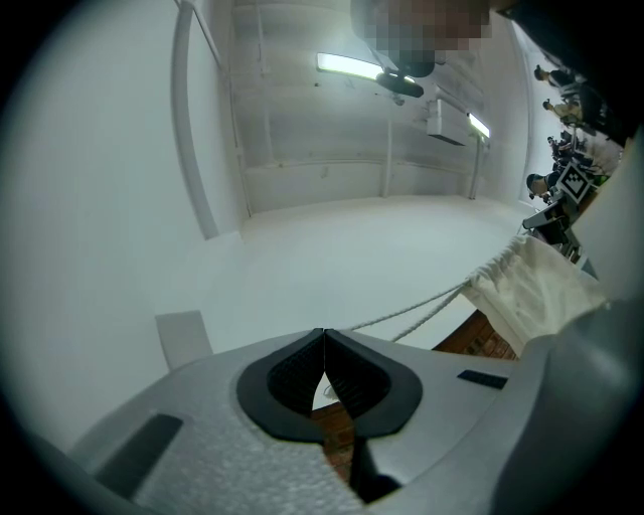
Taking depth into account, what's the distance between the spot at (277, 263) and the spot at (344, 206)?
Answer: roughly 1.15 meters
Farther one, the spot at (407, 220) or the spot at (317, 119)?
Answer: That would be the spot at (317, 119).
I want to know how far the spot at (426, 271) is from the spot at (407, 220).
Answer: Roughly 0.75 meters.
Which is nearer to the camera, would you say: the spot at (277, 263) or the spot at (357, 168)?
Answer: The spot at (277, 263) is closer to the camera.
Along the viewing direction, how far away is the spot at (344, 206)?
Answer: Around 1.67 meters.
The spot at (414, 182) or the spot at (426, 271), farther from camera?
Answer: the spot at (414, 182)
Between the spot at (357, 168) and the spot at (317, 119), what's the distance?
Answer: About 0.81 meters, straight-line.
